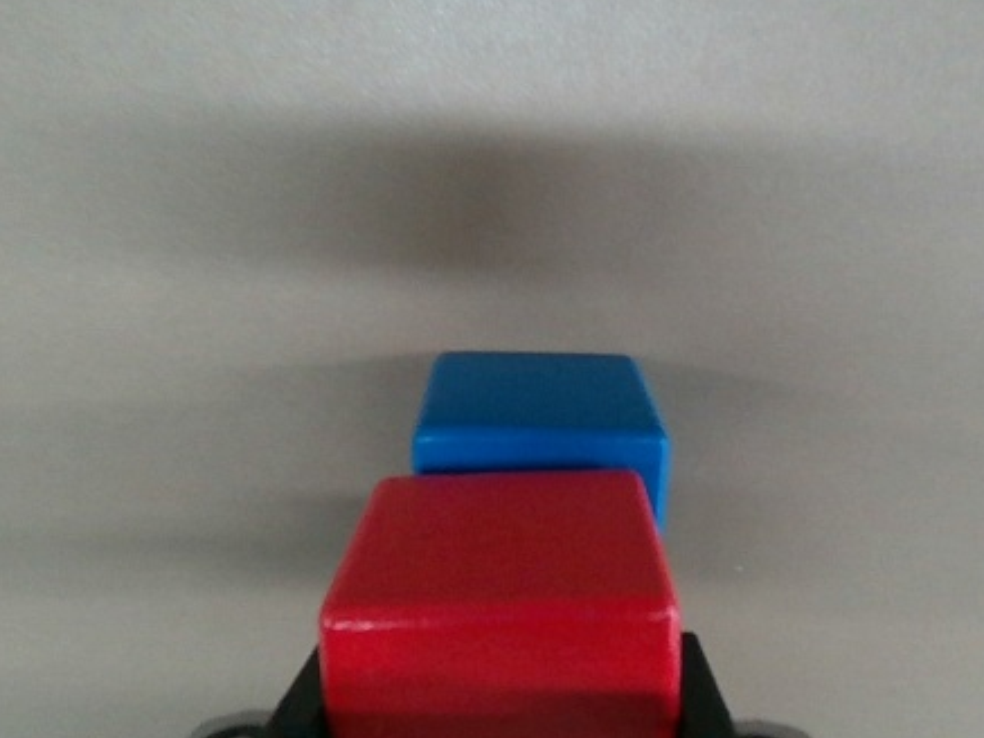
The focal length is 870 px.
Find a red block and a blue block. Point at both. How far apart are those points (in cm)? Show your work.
Red block: pixel (505, 628), depth ≈ 11.9 cm
Blue block: pixel (498, 410), depth ≈ 17.6 cm
Gap across the image ≈ 2.7 cm
Depth gap = 17.6 − 11.9 = 5.7 cm
Total distance = √(gap across the image² + depth gap²) = √(2.7² + 5.7²) = 6.3 cm
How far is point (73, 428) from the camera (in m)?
0.207
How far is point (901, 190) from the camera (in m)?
0.203
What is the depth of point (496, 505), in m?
0.148
